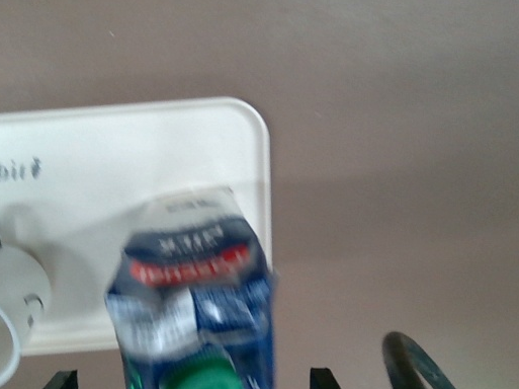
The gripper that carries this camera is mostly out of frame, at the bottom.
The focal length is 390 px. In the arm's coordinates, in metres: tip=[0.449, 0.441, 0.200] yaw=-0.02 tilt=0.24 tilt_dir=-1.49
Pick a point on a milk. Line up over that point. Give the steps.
Milk: pixel (196, 318)
Going straight down, the gripper lands at: (194, 375)
Offset right in the image ≈ 0.001 m
Offset up in the image ≈ 0.028 m
Image right, in the arm's axes = (cos(yaw), sin(yaw)) = (cos(-0.02), sin(-0.02)) = (1.000, -0.020)
Image up, in the arm's axes = (-sin(yaw), cos(yaw)) = (0.020, 1.000)
Move = offset right × image right + offset up × image up = 0.001 × (1.000, -0.020) + 0.028 × (0.020, 1.000) = (0.002, 0.028) m
Goal = tip + move = (0.449, 0.441) + (0.002, 0.028) = (0.451, 0.469) m
Length of the move = √(0.002² + 0.028²) = 0.028 m
Lined up before moving (within 0.02 m)? 0.028 ≥ 0.02, so no
